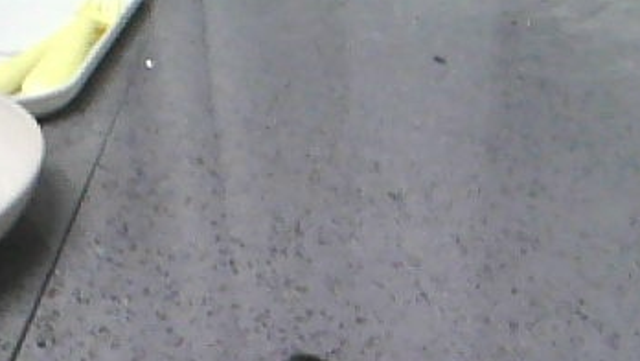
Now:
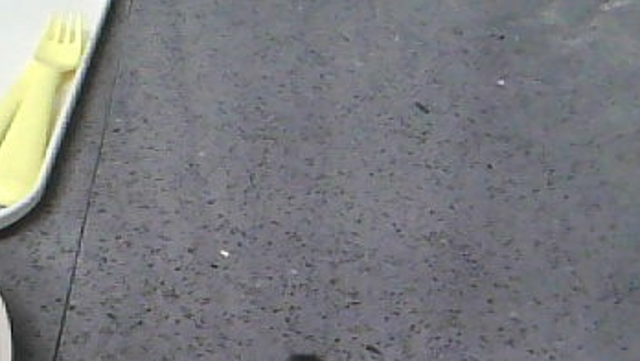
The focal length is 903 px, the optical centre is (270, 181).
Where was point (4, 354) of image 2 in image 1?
[35, 151]
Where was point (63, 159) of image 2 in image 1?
[96, 82]
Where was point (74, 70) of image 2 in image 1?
[106, 28]
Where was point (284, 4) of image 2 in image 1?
[307, 2]
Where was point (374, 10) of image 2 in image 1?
[393, 7]
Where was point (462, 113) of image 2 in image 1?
[479, 63]
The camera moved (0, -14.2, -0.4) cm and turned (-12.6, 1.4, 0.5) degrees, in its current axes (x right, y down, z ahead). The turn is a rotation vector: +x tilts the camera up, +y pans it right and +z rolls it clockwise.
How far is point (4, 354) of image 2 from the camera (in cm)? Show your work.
Same point in image 1: (35, 151)
Lens distortion: small
Corrected for the turn = (35, 151) rotated by (12.6, -1.4, -0.5) degrees = (2, -51)
Shift in y = -51 - 354 = -405 px
Pixels from centre = -51 - 181 = -232 px
Depth = (focal length * move down - pixels from centre * move ahead) / shift = (903 * (-14.2) - (-232) * (-0.4)) / (-405) = (-12822.6 - 92.8) / (-405) = -12915.4 / (-405) = 31.9 cm
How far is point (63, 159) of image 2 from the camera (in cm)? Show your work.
Same point in image 1: (96, 82)
Lens distortion: small
Corrected for the turn = (96, 82) rotated by (12.6, -1.4, -0.5) degrees = (62, -127)
Shift in y = -127 - 159 = -286 px
Pixels from centre = -127 - 181 = -308 px
Depth = (focal length * move down - pixels from centre * move ahead) / shift = (903 * (-14.2) - (-308) * (-0.4)) / (-286) = (-12822.6 - 123.2) / (-286) = -12945.8 / (-286) = 45.3 cm
